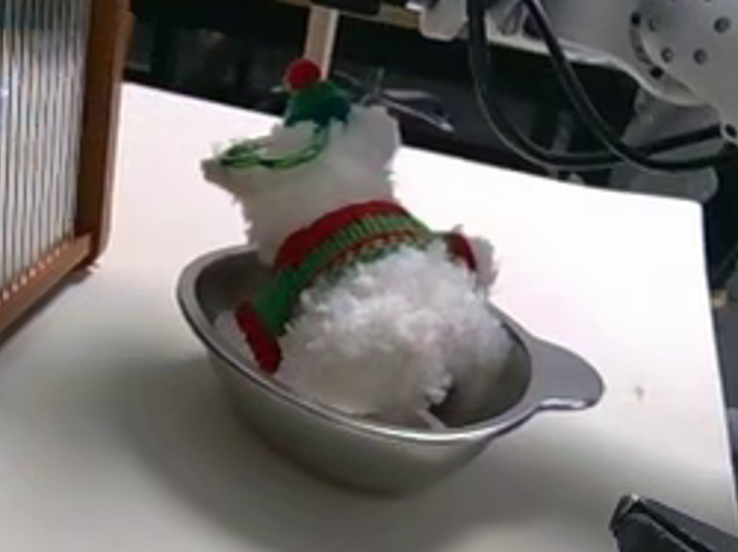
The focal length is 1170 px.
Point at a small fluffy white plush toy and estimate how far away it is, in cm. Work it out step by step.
Location: (367, 317)
Opposite edges: (226, 150), (484, 392)
Apparent size = √((484 − 226)² + (392 − 150)²) = 354 px
Real size ≈ 12.9 cm
Depth = focal length × real size ÷ apparent size = 1170 × 12.9 ÷ 354 = 42.6 cm
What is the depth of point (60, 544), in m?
0.357
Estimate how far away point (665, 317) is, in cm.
55.1
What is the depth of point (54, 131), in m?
0.437
